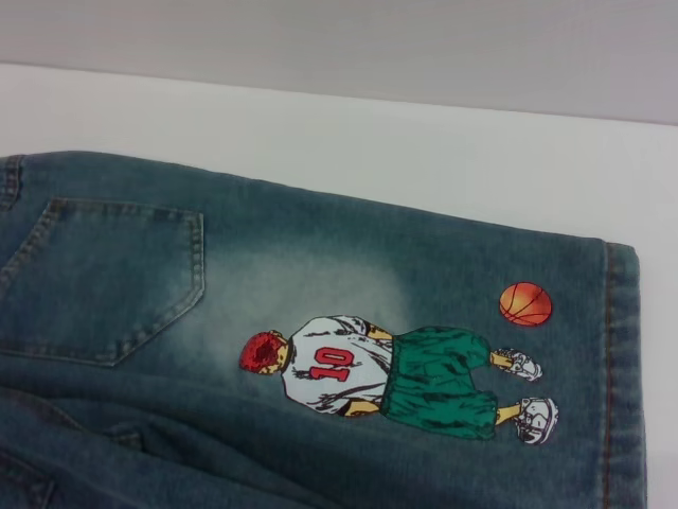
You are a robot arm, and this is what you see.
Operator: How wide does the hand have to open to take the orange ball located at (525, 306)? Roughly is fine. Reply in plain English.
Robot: The orange ball located at (525, 306) measures 1 inch across.
